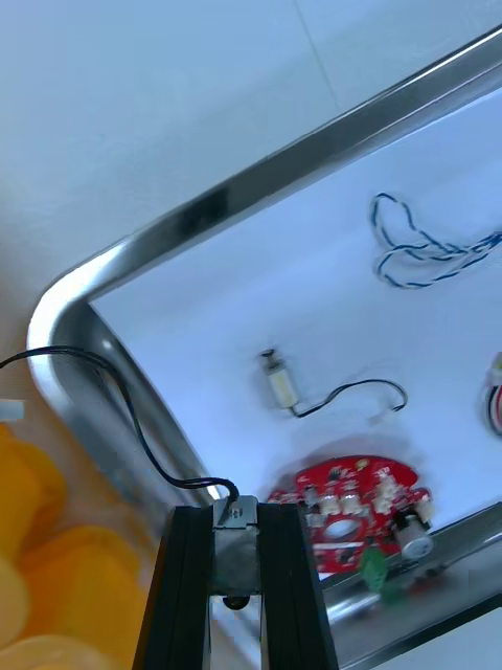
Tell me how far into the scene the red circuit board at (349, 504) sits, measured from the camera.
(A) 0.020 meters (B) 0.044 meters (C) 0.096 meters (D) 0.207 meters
D
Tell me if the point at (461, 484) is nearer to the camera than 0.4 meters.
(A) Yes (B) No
A
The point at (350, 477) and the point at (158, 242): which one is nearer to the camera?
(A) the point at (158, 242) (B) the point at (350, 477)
A
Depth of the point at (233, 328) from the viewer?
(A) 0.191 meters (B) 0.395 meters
A
